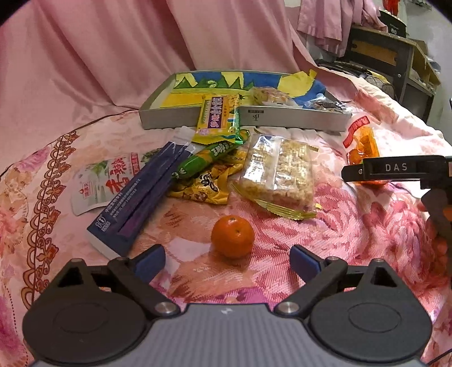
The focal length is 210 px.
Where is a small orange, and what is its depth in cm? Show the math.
Pixel: (232, 236)
Endpoints: (227, 258), (238, 215)
Span in pixels = sqrt((238 - 227)**2 + (258 - 215)**2) = 44 px
Actual span ~ 3.4 cm
Distance from the camera = focal length * actual span / span in pixels = 210 * 3.4 / 44 = 16.2 cm
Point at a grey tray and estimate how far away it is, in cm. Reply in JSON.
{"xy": [285, 117], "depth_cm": 29.9}
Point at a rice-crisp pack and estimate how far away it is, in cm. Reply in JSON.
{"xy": [280, 172], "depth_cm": 20.5}
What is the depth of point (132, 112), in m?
0.377
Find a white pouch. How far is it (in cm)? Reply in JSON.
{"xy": [99, 183], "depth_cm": 19.6}
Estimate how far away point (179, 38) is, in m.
0.400
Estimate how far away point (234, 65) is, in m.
0.466
